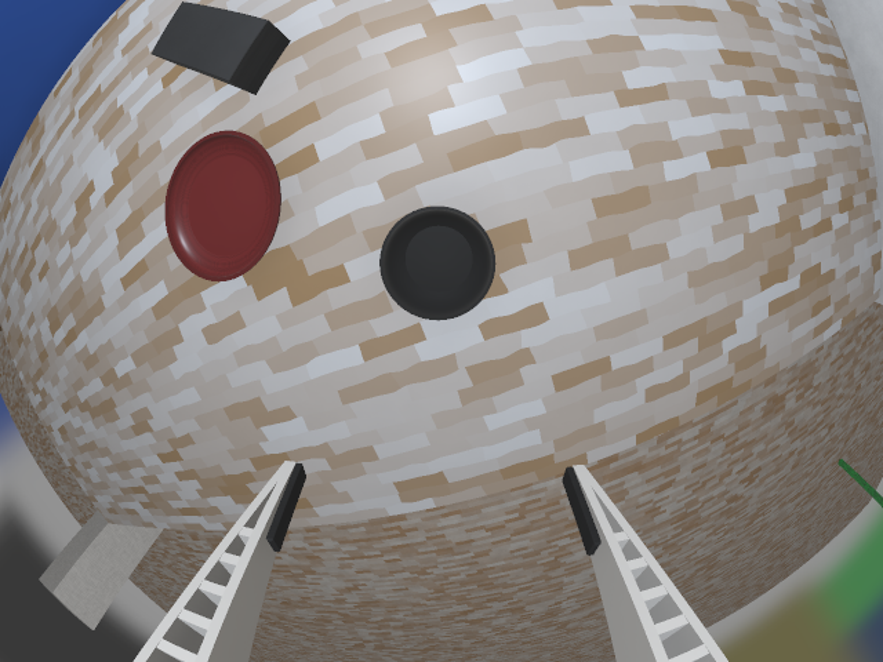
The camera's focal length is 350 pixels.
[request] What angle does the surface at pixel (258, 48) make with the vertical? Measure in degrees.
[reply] 1°.
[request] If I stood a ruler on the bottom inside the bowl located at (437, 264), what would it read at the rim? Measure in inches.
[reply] 1.2 inches.
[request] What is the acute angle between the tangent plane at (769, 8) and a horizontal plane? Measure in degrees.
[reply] 0°.
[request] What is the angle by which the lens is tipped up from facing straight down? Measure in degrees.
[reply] 19°.
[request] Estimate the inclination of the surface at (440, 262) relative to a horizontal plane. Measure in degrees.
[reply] 0°.
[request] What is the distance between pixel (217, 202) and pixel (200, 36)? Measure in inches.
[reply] 6.6 inches.
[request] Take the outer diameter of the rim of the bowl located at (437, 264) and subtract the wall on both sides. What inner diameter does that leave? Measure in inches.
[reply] 3.2 inches.
